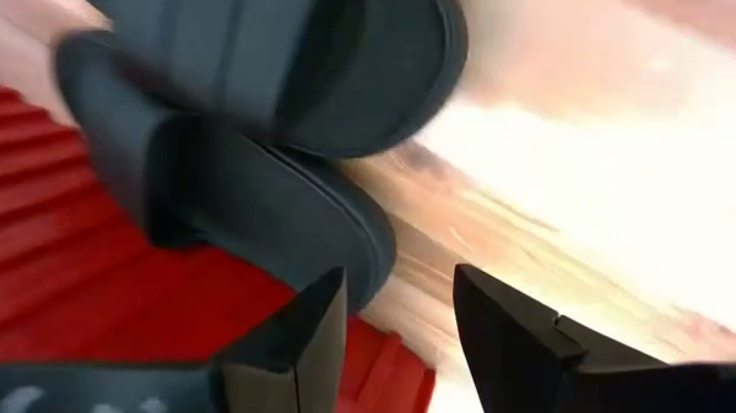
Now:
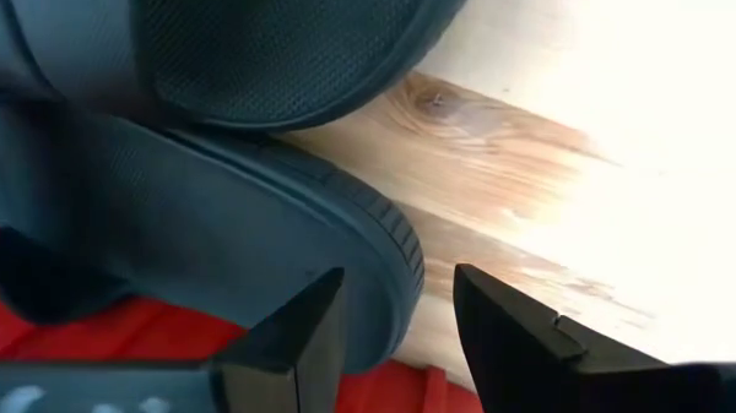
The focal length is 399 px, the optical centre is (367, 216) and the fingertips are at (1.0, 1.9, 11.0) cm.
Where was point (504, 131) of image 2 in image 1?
[456, 182]
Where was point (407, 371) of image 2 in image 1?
[371, 333]
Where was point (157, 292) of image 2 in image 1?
[224, 244]
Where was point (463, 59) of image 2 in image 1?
[438, 135]
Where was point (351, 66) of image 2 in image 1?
[381, 127]
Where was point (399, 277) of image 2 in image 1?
[380, 259]
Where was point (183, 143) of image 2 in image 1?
[270, 154]
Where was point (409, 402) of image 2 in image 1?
[364, 358]
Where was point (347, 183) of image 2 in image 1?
[362, 195]
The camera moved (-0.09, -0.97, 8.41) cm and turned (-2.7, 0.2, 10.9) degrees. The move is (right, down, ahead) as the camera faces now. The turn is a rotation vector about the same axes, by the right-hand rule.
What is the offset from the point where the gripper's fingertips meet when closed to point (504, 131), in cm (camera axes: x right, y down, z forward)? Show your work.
Match in image 1: (456, 182)
Lens distortion: small
Without the rotation = (456, 182) rotated by (2.7, -0.2, -10.9) degrees = (445, 147)
Shift in x = 445 − 504 = -59 px
Pixels from centre = 445 − 367 = 78 px
Depth = (focal length × move right − pixels from centre × move ahead) ÷ shift = (399 × (-0.09) − 78 × 8.41) ÷ (-59) = (-35.91 − 655.98) ÷ (-59) = -691.89 ÷ (-59) = 11.7 cm
Right of the camera = (x − centre x) × depth ÷ focal length = (504 − 367) × 11.7 ÷ 399 = 4.0 cm
Down from the camera = (y − centre y) × depth ÷ focal length = (131 − 216) × 11.7 ÷ 399 = -2.5 cm
Offset = (right, down, depth) − fingertips = (4.0, -2.5, 11.7) − (1.0, 1.9, 11.0) = (3.0, -4.4, 0.7) cm
Between the fingers? no
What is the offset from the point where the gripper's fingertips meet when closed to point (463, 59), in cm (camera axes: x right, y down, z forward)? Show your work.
Match in image 1: (438, 135)
Lens distortion: small
Without the rotation = (438, 135) rotated by (2.7, -0.2, -10.9) degrees = (419, 103)
Shift in x = 419 − 463 = -44 px
Pixels from centre = 419 − 367 = 52 px
Depth = (focal length × move right − pixels from centre × move ahead) ÷ shift = (399 × (-0.09) − 52 × 8.41) ÷ (-44) = (-35.91 − 437.32) ÷ (-44) = -473.23 ÷ (-44) = 10.8 cm
Right of the camera = (x − centre x) × depth ÷ focal length = (463 − 367) × 10.8 ÷ 399 = 2.6 cm
Down from the camera = (y − centre y) × depth ÷ focal length = (59 − 216) × 10.8 ÷ 399 = -4.2 cm
Offset = (right, down, depth) − fingertips = (2.6, -4.2, 10.8) − (1.0, 1.9, 11.0) = (1.6, -6.1, -0.2) cm
Between the fingers? no
